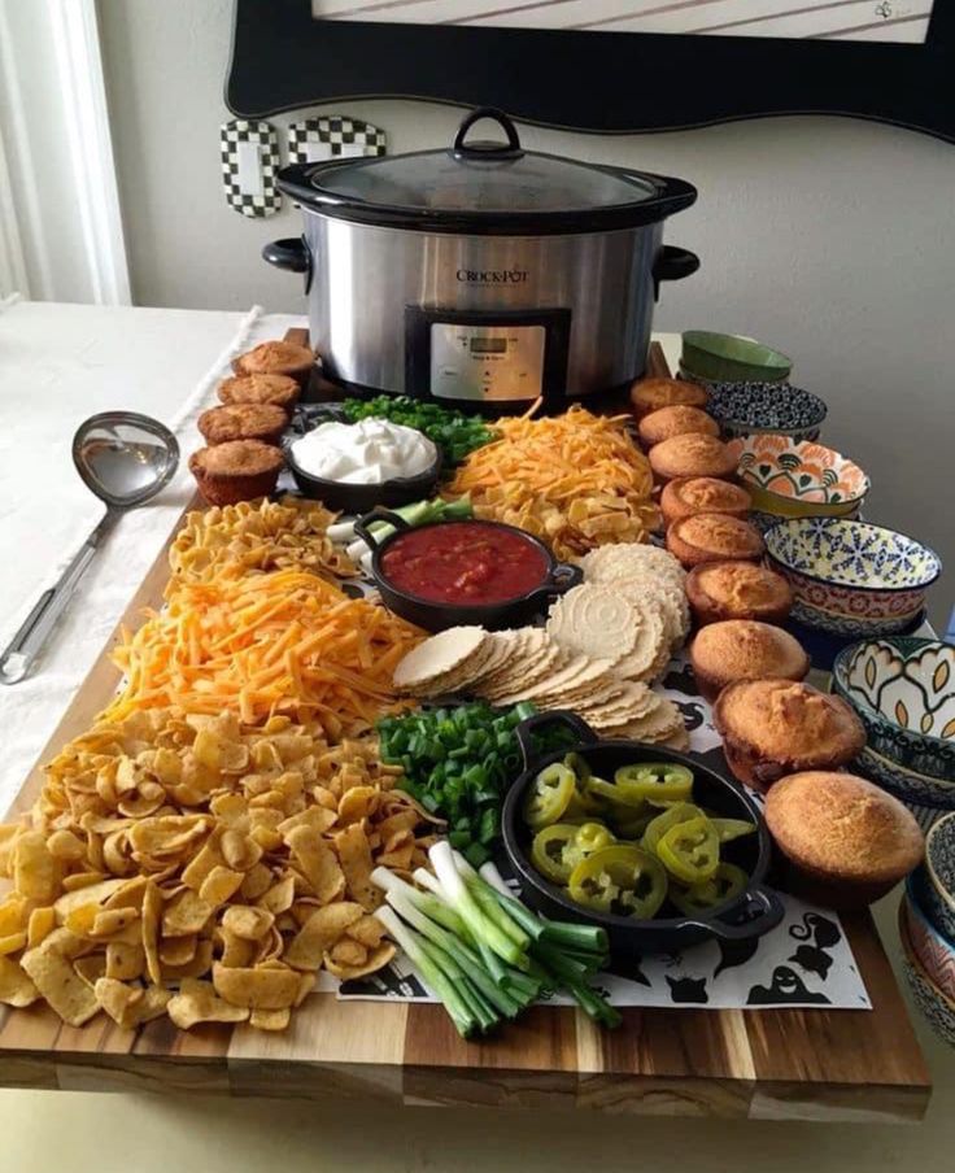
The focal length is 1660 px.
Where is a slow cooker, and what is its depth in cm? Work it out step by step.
Position in the image: (480, 267)
Opposite edges: (266, 260), (690, 271)
Span in the image = sqrt((690 - 266)^2 + (271 - 260)^2) = 424 px
True span ≈ 35.2 cm
Distance = focal length * true span / span in the image = 1660 * 35.2 / 424 = 137.8 cm
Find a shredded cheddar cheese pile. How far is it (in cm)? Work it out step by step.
Position in the image: (265, 653)
Opposite edges: (114, 653), (405, 653)
Span in the image = 405 - 114 = 291 px
True span ≈ 18.1 cm
Distance = focal length * true span / span in the image = 1660 * 18.1 / 291 = 103.3 cm
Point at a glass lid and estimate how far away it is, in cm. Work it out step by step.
Position in the image: (485, 190)
Opposite edges: (279, 182), (692, 193)
Span in the image = sqrt((692 - 279)^2 + (193 - 182)^2) = 413 px
True span ≈ 34.7 cm
Distance = focal length * true span / span in the image = 1660 * 34.7 / 413 = 139.5 cm
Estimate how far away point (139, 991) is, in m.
0.855
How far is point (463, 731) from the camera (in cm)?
97.1
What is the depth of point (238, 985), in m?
0.854
